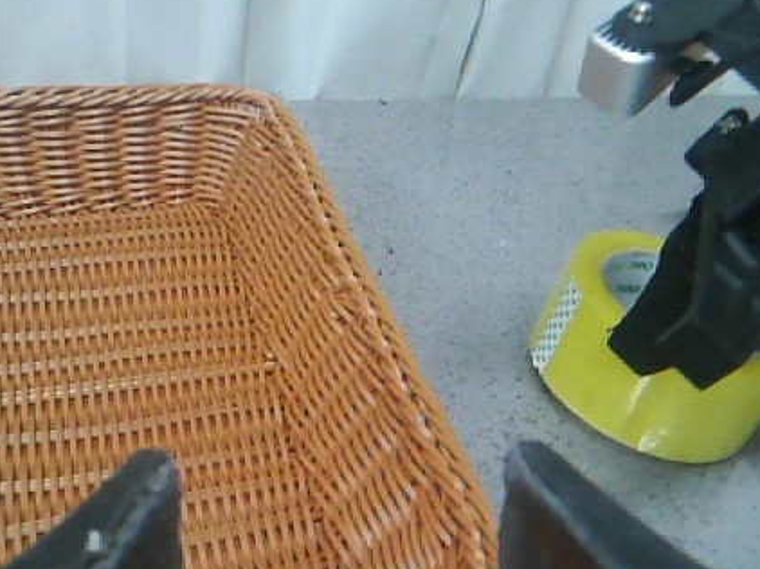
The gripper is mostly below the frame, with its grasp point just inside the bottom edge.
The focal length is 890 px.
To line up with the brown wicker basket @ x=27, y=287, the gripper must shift left.
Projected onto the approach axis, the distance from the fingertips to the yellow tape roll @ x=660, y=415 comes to 23.4cm.
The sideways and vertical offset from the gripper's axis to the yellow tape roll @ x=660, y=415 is 13.8cm to the right and 10.6cm down.
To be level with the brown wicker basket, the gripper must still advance 29.0cm.
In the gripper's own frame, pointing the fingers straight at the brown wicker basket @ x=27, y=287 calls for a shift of 13.9cm to the left and 6.8cm down.
